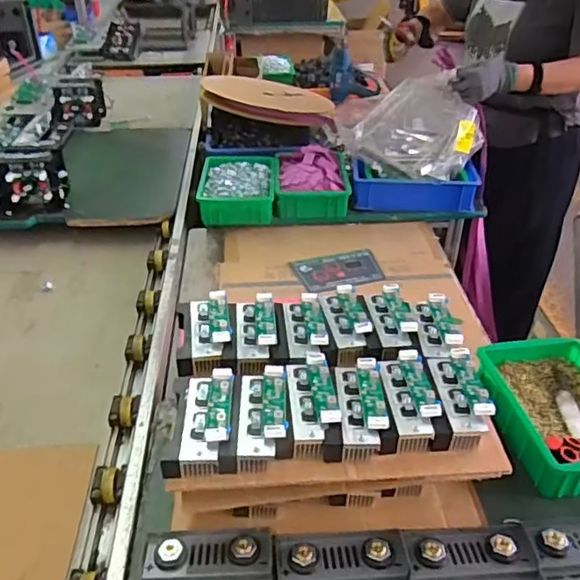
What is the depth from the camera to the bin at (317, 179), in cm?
146.0
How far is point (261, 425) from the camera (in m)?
0.681
